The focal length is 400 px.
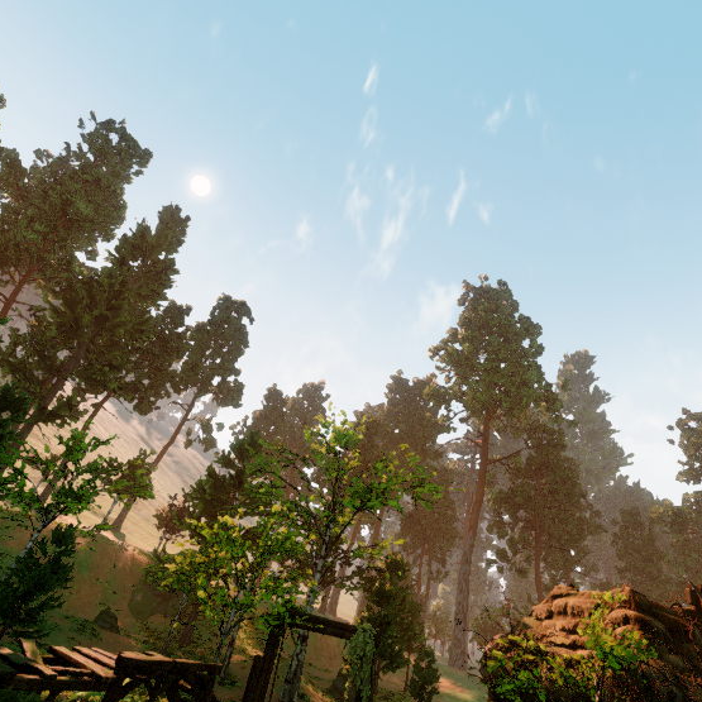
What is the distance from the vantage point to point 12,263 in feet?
113

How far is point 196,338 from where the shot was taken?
49.4 meters

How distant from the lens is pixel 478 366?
5567 cm

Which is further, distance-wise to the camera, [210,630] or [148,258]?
[148,258]

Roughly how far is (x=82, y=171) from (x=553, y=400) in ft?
193

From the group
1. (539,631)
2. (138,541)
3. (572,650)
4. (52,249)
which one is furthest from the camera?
(138,541)

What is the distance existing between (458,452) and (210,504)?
57625mm

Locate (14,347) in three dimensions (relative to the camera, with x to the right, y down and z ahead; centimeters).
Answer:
(-2828, -21, 3478)

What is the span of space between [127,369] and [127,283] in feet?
30.8

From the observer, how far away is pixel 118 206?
48076 mm

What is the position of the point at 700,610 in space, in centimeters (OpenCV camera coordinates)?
(1489, 1110, 1659)

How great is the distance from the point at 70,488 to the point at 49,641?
279 inches

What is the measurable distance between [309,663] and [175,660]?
3048 cm

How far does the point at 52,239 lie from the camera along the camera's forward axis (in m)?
36.5

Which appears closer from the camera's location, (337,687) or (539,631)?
(539,631)

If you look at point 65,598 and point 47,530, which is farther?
point 47,530

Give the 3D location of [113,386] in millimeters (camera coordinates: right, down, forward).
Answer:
(-21799, 3363, 37610)

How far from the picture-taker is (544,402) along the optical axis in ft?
186

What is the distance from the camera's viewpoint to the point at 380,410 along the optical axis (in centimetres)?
6403

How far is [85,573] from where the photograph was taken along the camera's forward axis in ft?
87.4

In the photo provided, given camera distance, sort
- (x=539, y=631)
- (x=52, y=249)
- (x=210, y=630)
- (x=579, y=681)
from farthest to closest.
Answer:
(x=52, y=249) > (x=210, y=630) > (x=539, y=631) > (x=579, y=681)

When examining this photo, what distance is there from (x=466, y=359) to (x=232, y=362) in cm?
3335

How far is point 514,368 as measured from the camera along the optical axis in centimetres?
5591
